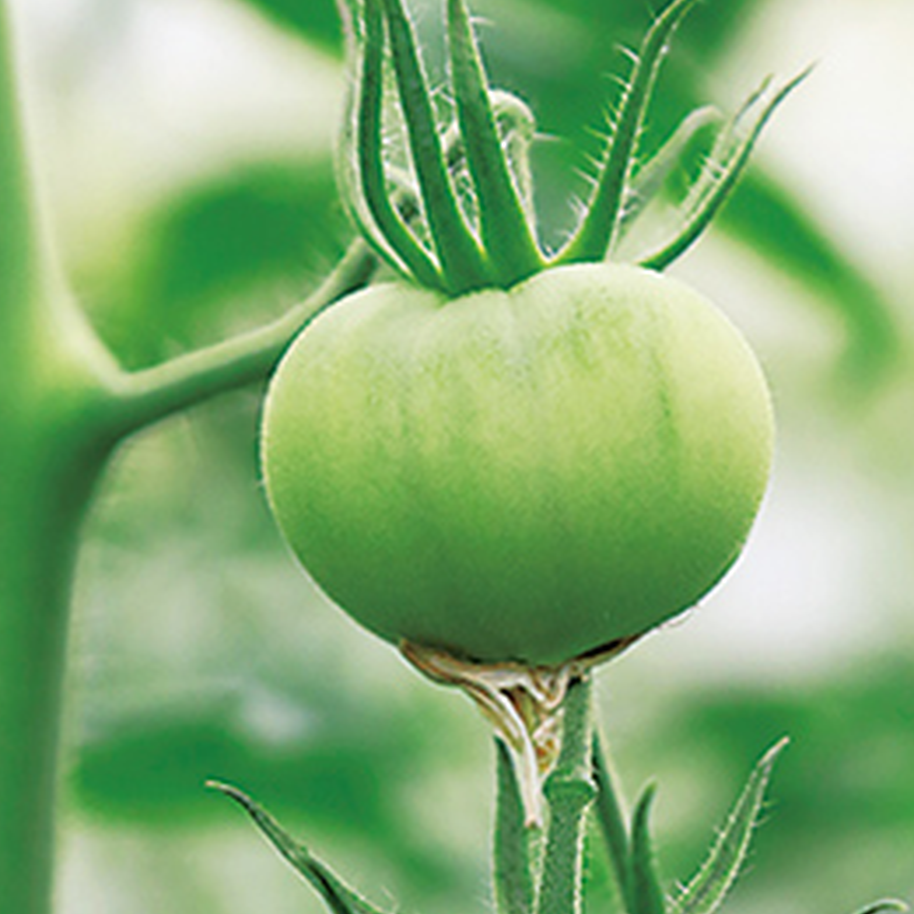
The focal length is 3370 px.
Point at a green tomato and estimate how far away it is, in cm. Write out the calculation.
Location: (520, 460)
Edge pixels: (267, 478), (772, 442)
Size in the image = sqrt((772 - 267)**2 + (478 - 442)**2) = 506 px
Physical size ~ 3.6 cm
Distance = focal length * physical size / size in the image = 3370 * 3.6 / 506 = 24.0 cm
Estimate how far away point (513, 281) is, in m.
0.243
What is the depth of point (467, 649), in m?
0.245
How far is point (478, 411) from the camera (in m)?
0.236
